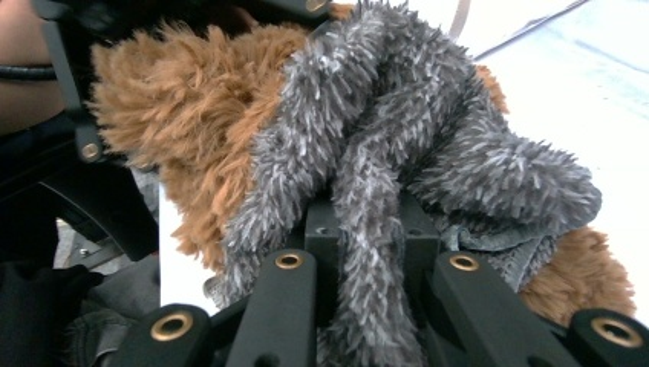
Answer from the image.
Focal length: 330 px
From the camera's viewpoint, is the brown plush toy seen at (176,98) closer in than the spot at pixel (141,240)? yes
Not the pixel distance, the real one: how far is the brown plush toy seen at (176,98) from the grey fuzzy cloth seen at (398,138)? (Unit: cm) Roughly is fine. I get 7 cm.
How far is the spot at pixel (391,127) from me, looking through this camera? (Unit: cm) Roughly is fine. I'd estimate 9 cm.
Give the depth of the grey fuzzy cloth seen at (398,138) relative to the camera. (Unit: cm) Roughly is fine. 9 cm or so.
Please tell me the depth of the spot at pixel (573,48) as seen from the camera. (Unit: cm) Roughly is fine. I'd estimate 29 cm.
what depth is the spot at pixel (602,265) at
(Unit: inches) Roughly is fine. Approximately 4 in.
